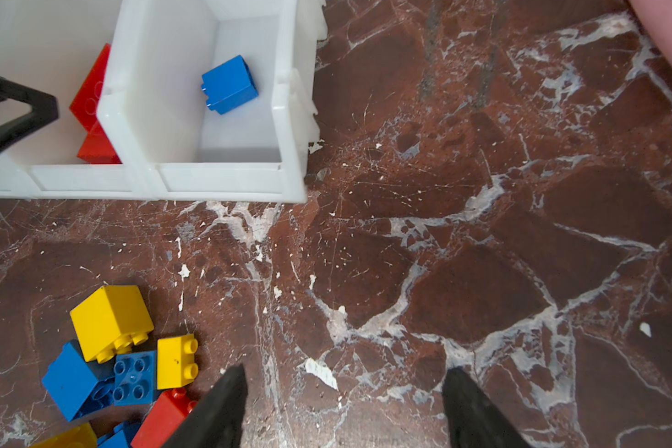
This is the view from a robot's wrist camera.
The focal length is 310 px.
<question>In which direction, right or left, would the red lego located at (173, 405) travel across the frame if it were taken away from the middle?</question>
<answer>Left</answer>
<question>After a quarter turn to the left, which edge would the small yellow brick located at (176, 367) be closer to, the top or bottom?</question>
<answer>Bottom</answer>
<question>Suppose someone pokes the red lego located at (173, 405) so it slides right in the picture; does it go away from the centre or toward the centre of the frame?</question>
<answer>Toward the centre</answer>
<question>If the camera pans left, will the blue lego located at (228, 83) drift toward the middle of the frame?</question>
<answer>Yes</answer>
